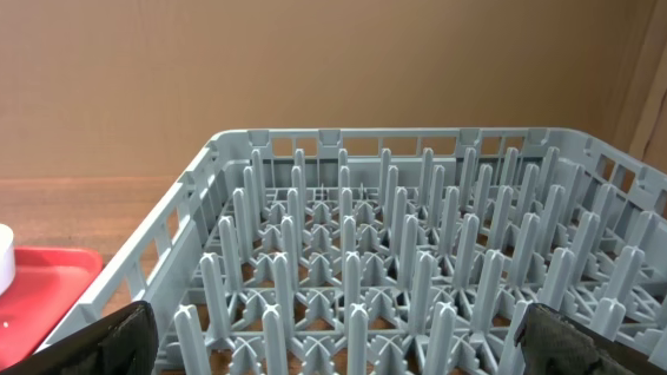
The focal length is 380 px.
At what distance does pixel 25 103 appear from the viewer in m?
0.568

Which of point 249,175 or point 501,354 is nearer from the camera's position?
point 501,354

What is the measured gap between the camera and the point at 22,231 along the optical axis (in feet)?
1.551

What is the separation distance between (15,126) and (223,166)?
14.44 inches

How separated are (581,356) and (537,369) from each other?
18 millimetres

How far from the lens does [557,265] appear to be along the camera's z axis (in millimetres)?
311

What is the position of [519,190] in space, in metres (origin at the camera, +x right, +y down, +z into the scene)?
(0.249, 0.004, 0.508)

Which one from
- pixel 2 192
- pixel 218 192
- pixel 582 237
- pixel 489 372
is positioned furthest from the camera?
pixel 2 192

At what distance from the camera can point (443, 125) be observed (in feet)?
1.989

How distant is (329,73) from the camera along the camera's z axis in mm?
565

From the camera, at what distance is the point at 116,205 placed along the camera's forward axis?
53.2cm

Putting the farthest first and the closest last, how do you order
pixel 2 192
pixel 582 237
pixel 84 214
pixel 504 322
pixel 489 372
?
pixel 2 192 > pixel 84 214 > pixel 582 237 > pixel 504 322 > pixel 489 372

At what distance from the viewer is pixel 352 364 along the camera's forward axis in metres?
0.256

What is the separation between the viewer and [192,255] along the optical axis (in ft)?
1.207

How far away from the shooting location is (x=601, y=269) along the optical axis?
1.286ft

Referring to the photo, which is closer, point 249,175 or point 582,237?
point 582,237

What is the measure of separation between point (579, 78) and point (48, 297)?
738 millimetres

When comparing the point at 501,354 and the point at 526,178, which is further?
the point at 526,178

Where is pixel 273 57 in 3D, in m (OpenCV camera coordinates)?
(-0.086, -0.189, 0.551)

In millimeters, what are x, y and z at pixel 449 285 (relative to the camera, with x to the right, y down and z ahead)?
(111, 94, 365)

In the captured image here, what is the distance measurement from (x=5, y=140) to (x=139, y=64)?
0.254 metres

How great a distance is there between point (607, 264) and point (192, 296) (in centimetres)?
41.6

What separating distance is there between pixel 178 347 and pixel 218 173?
21.5 cm
